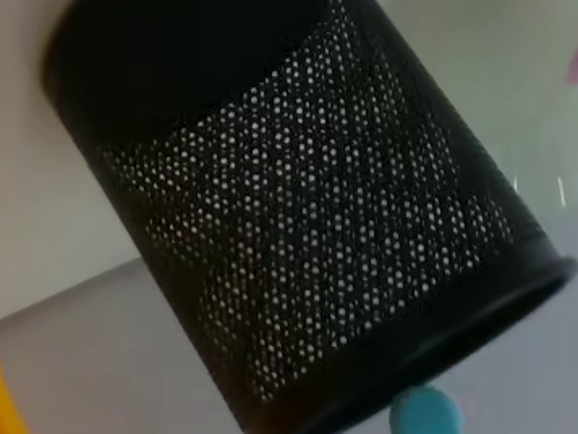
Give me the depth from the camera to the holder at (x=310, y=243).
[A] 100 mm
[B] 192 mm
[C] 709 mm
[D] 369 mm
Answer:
[B]
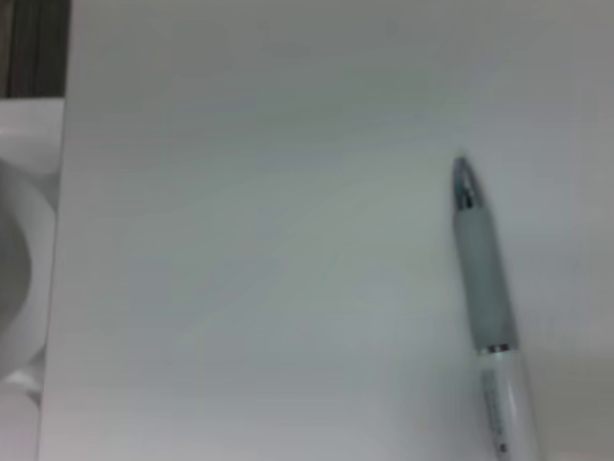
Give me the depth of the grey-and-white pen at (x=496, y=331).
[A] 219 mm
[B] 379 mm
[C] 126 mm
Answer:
[A]
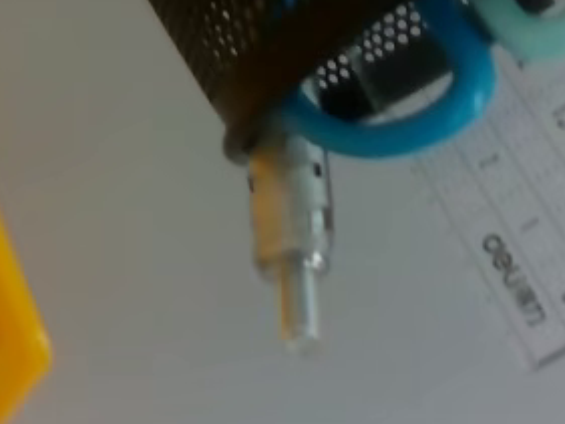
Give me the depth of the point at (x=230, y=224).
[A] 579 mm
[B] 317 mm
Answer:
[B]
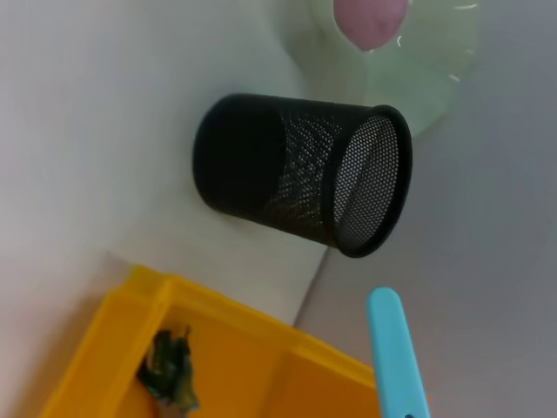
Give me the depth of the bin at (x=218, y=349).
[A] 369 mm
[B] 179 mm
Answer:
[A]
